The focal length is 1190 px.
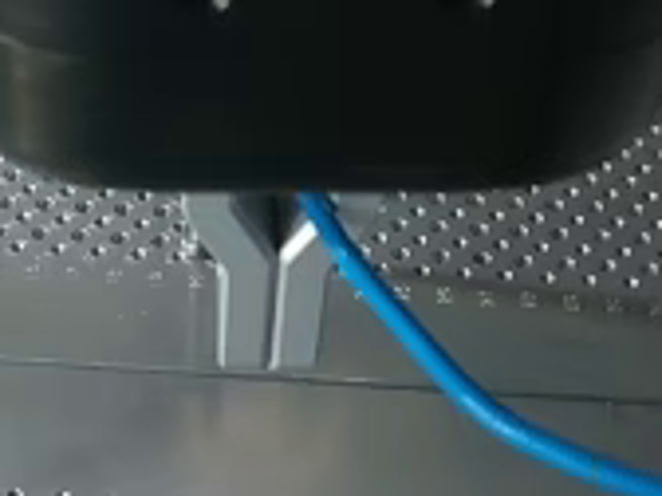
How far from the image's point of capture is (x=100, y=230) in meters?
0.590

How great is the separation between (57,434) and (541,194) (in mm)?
283

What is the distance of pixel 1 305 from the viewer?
551 millimetres

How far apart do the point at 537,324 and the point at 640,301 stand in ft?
0.178

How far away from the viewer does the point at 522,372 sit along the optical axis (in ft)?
1.840

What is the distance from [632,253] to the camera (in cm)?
61.9

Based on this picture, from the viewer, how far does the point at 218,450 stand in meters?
0.512

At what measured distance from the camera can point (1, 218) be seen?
58.8 centimetres

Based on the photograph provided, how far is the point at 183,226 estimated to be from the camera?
0.598 m

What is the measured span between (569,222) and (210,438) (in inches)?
8.91

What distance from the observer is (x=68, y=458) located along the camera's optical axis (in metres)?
0.500

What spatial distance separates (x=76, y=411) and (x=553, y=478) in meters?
0.207

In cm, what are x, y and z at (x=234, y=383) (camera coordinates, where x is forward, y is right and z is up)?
(53.7, -4.3, -6.1)

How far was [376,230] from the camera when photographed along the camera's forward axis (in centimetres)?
61.1

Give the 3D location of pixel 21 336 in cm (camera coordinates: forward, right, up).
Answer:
(54.0, -14.2, -4.1)

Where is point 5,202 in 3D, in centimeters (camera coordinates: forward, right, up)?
(59.6, -16.5, 2.3)

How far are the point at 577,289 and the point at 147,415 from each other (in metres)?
0.220
